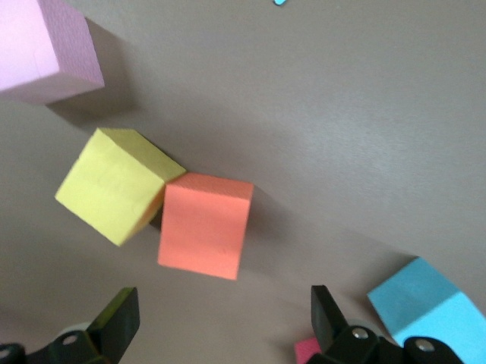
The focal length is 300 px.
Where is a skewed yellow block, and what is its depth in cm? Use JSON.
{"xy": [114, 186], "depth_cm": 20.9}
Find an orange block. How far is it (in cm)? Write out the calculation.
Pixel: (206, 208)
Opposite edges: (163, 216), (245, 232)
Size in pixels = sqrt((245 - 163)^2 + (232 - 216)^2) = 84 px
Physical size: about 6.0 cm
Distance = focal length * physical size / size in pixels = 300 * 6.0 / 84 = 21.4 cm
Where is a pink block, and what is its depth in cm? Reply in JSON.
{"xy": [49, 64], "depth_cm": 19.8}
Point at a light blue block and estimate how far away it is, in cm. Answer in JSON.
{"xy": [418, 303], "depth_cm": 22.3}
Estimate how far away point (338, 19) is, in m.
0.229
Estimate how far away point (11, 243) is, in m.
0.285
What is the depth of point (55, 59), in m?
0.198
